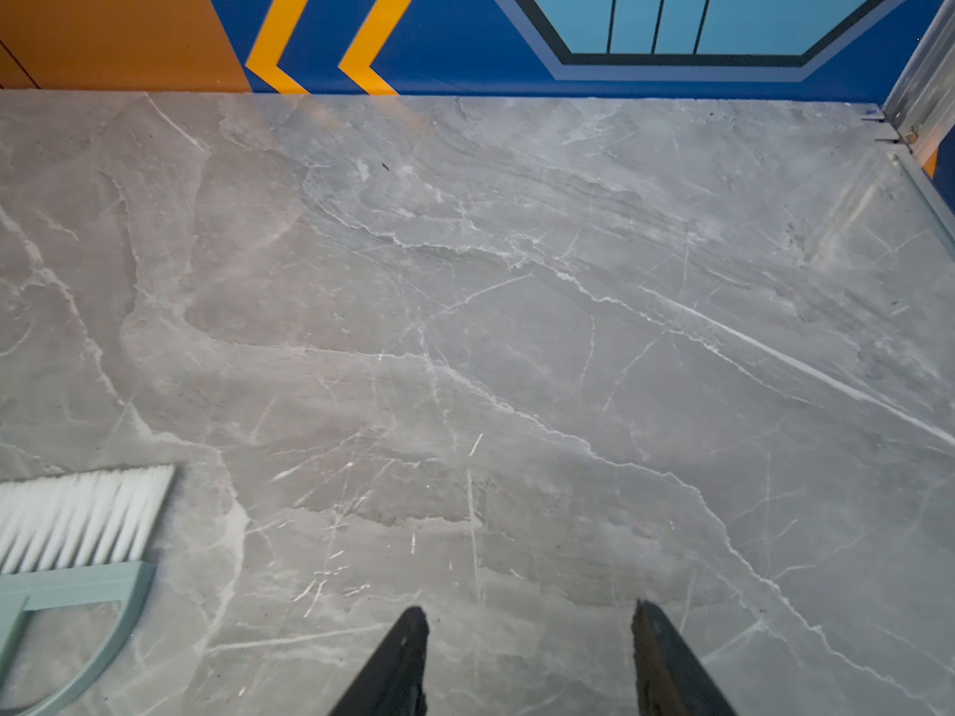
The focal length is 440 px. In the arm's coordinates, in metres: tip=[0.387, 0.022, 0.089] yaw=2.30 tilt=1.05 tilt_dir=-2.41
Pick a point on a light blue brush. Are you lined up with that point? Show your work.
Light blue brush: at (32, 545)
Spot straight below the gripper: (528, 652)
Offset right in the picture ~ -0.205 m
Offset up in the picture ~ 0.038 m
Picture right, in the arm's axes = (cos(yaw), sin(yaw)) = (cos(2.30), sin(2.30)) = (-0.666, 0.746)
Picture up, in the arm's axes = (-sin(yaw), cos(yaw)) = (-0.746, -0.666)
Move = offset right * picture right + offset up * picture up = -0.205 * (-0.666, 0.746) + 0.038 * (-0.746, -0.666) = (0.108, -0.178) m
Goal = tip + move = (0.387, 0.022) + (0.108, -0.178) = (0.495, -0.156) m
Distance to move = sqrt(0.108**2 + (-0.178)**2) = 0.208 m
Lined up (within 0.02 m)? 0.208 >= 0.02, so no
